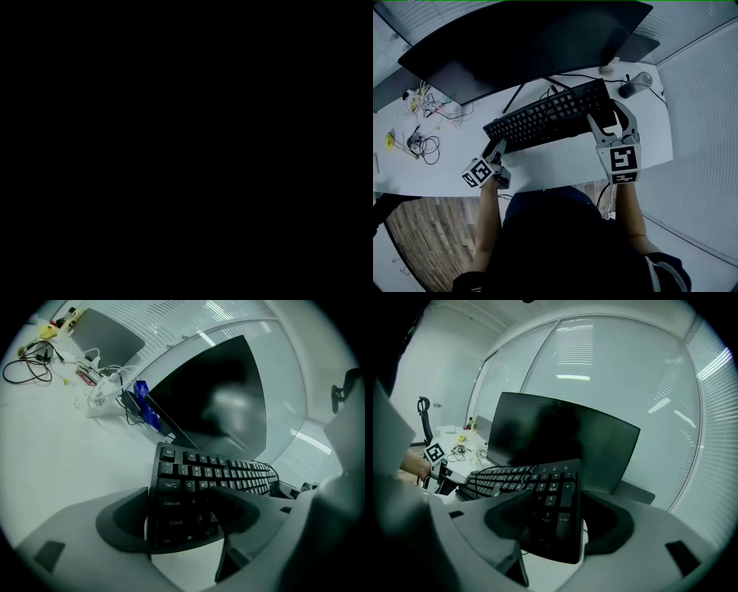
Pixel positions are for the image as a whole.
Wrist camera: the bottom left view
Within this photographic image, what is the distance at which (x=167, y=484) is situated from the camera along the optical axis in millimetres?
95

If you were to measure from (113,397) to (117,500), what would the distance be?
0.637 ft

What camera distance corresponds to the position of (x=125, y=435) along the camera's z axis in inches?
8.48

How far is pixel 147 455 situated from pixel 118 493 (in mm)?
187

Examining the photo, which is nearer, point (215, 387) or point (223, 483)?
point (223, 483)

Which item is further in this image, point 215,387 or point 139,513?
point 215,387

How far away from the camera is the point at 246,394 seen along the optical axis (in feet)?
0.707

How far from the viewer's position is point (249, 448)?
14.77 inches

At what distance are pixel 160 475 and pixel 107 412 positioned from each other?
0.239 meters

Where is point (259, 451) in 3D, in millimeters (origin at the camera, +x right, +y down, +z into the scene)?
(470, 34, 423)

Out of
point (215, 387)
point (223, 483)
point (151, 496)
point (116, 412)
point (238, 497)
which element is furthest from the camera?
point (116, 412)

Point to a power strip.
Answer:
(98, 394)

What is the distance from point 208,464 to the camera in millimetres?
123

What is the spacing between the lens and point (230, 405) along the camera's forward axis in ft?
0.742

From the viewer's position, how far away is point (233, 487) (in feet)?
0.377

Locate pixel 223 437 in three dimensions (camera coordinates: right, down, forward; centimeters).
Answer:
(14.3, -3.1, 28.3)

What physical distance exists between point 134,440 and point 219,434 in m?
0.267

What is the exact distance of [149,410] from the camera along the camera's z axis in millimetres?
274

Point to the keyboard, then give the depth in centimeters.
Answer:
(200, 489), 10.1 centimeters
